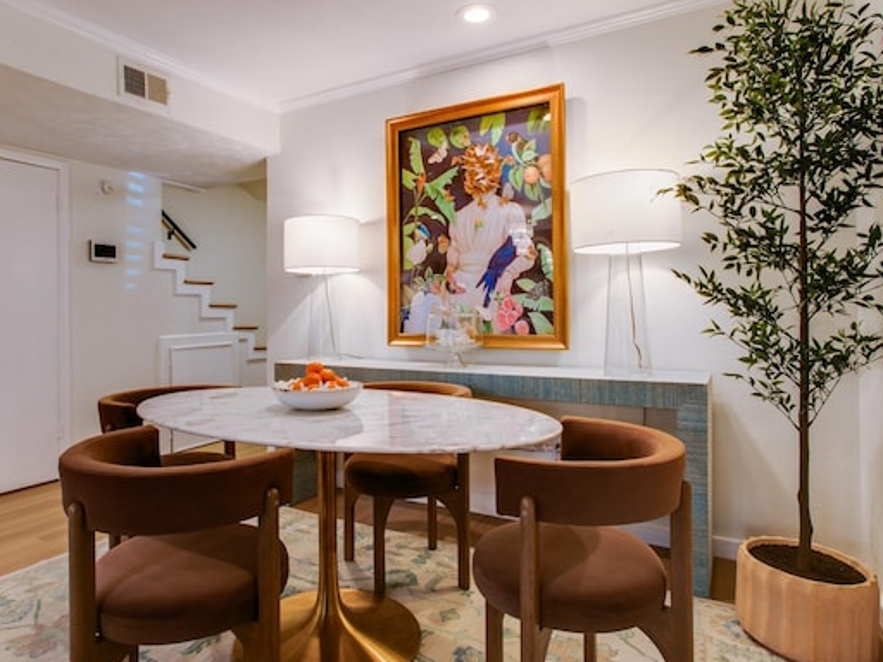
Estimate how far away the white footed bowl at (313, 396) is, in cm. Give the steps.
Edges: (273, 391), (361, 390)
Physical size ≈ 28.2 cm
Size in the image = √((361 - 273)² + (391 - 390)²) = 88 px
Focal length ≈ 550 px
Distance = focal length × physical size / size in the image = 550 × 28.2 / 88 = 176.2 cm
